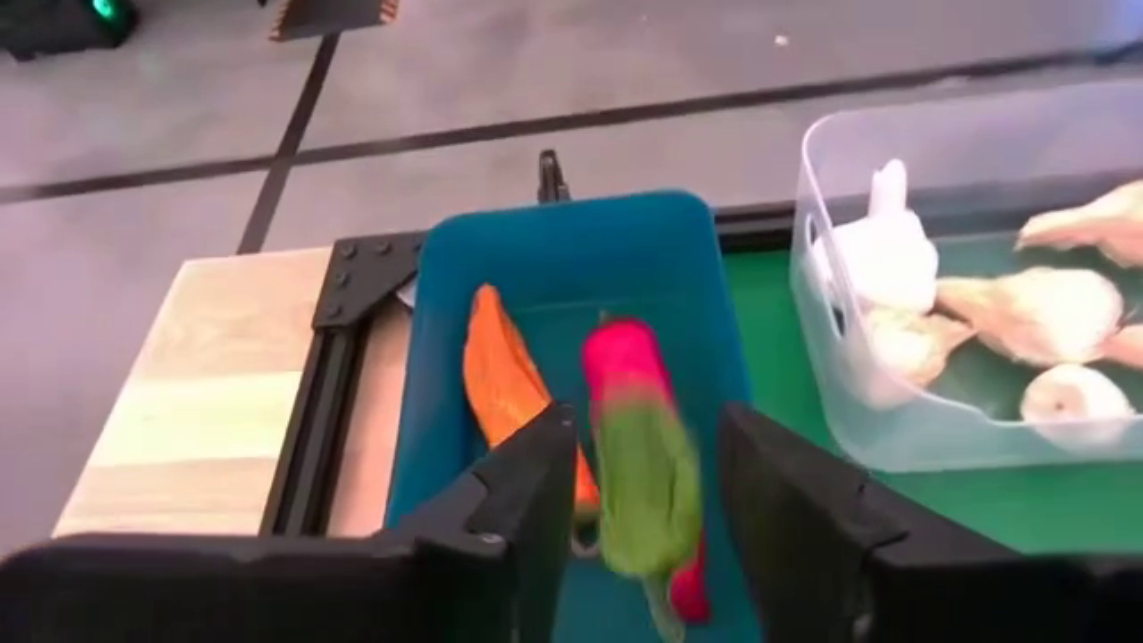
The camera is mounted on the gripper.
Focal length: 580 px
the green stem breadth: 33 mm.
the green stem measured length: 62 mm.
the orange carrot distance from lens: 255 mm.
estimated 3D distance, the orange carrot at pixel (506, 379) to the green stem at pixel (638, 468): 80 mm.
